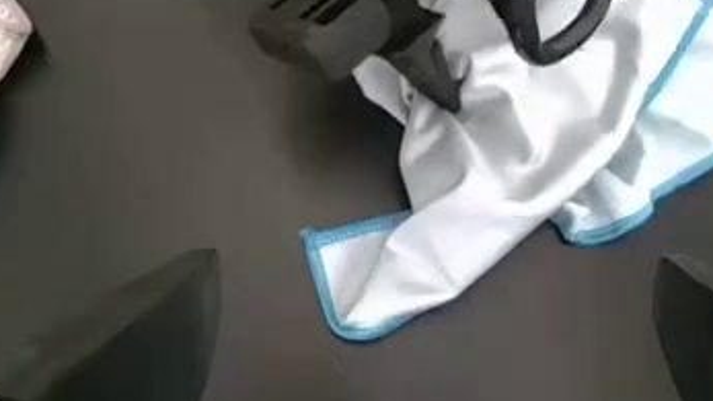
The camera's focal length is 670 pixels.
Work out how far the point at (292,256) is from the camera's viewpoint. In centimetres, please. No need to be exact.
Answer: ~31 cm
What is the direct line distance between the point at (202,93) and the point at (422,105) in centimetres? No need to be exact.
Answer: ~11 cm
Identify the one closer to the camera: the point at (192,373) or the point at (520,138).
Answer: the point at (192,373)
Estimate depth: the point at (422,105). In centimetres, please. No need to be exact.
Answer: ~31 cm
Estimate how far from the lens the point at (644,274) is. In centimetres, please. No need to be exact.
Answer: ~31 cm
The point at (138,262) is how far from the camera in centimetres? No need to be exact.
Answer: ~31 cm
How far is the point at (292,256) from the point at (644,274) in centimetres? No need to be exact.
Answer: ~17 cm
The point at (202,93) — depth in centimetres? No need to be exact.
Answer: ~33 cm
